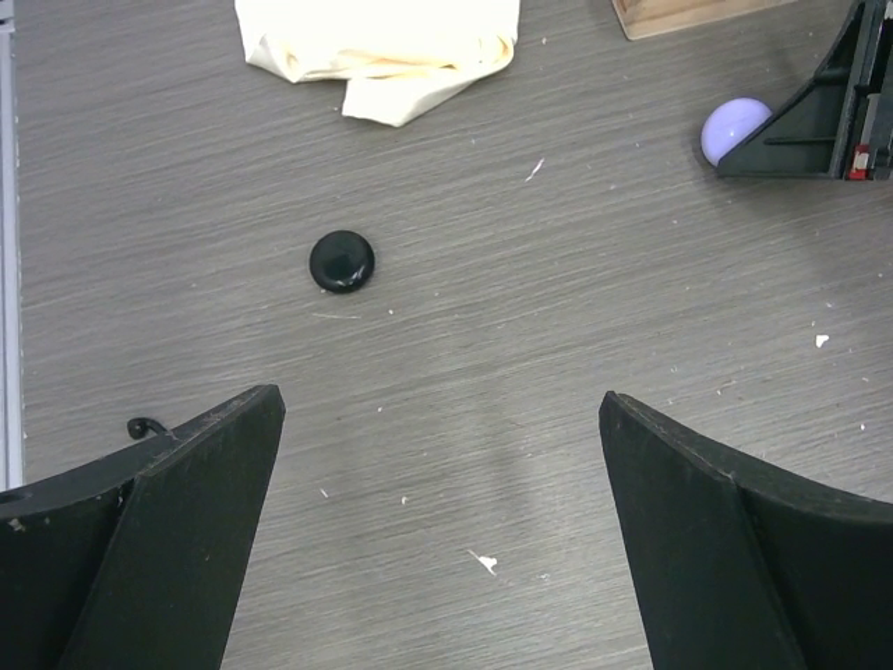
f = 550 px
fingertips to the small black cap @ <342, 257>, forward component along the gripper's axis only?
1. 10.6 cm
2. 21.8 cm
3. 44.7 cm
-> 2
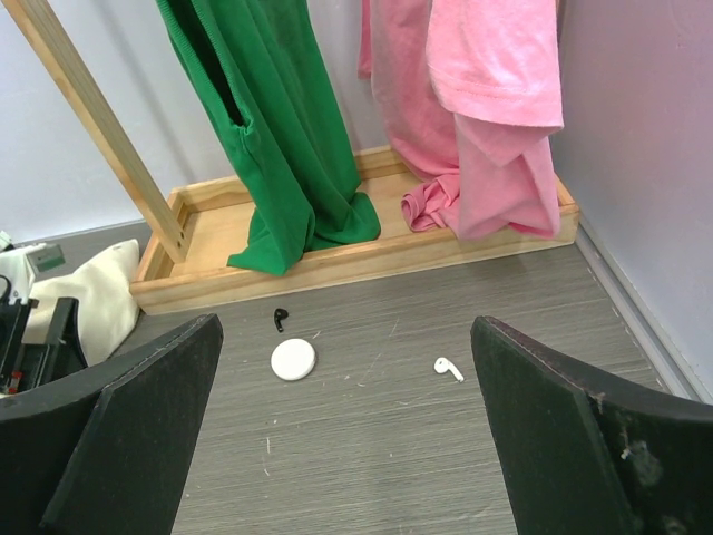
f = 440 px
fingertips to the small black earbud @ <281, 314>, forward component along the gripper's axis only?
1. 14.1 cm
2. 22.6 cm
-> 2
